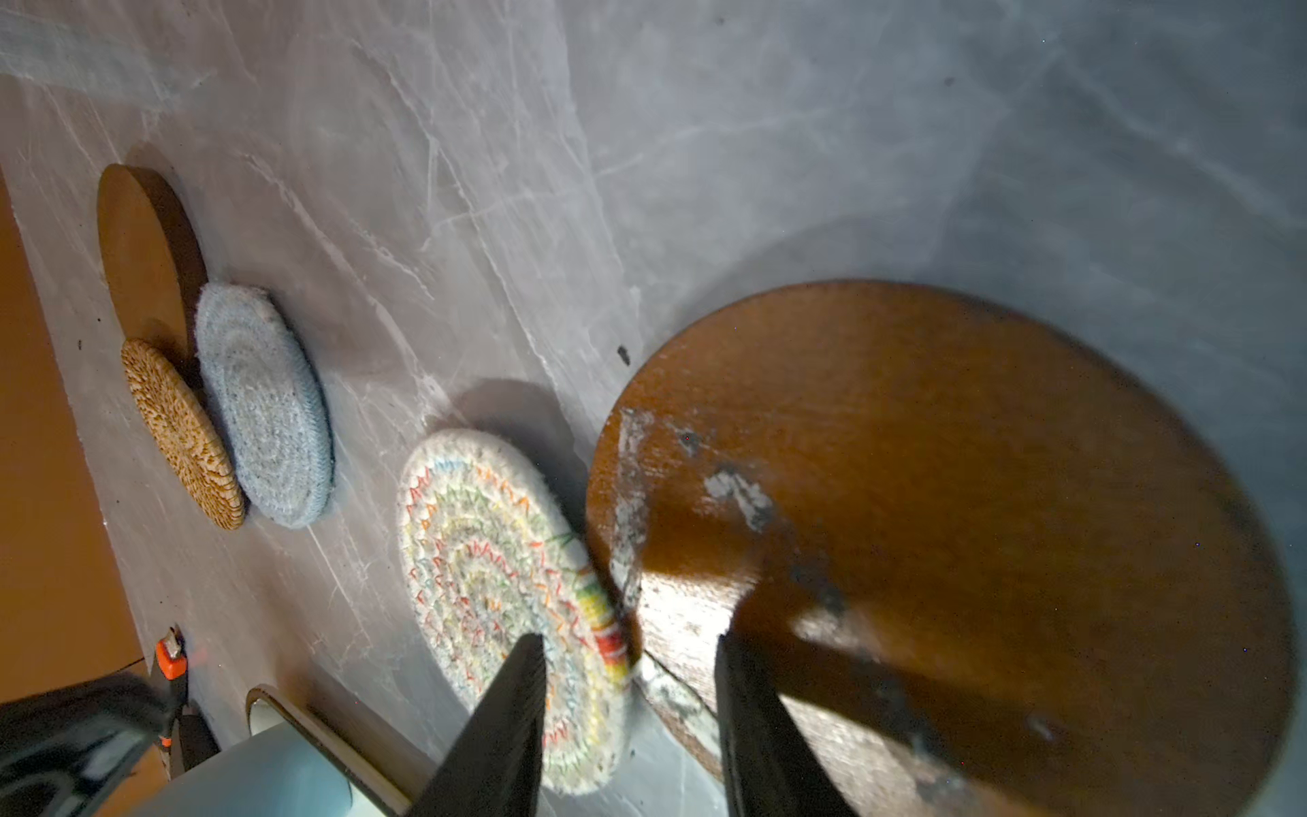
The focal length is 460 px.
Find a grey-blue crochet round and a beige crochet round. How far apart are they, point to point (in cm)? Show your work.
Grey-blue crochet round: pixel (261, 384), depth ≈ 19.9 cm
Beige crochet round: pixel (179, 423), depth ≈ 23.9 cm
Difference across the image ≈ 7.8 cm
Depth difference = 23.9 - 19.9 = 4.0 cm
Total distance = sqrt(difference across the image^2 + depth difference^2) = sqrt(7.8^2 + 4.0^2) = 8.8 cm
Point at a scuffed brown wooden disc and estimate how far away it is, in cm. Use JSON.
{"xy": [887, 478], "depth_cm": 7.6}
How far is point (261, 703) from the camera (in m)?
0.258
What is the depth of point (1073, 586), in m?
0.065
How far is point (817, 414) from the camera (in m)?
0.080
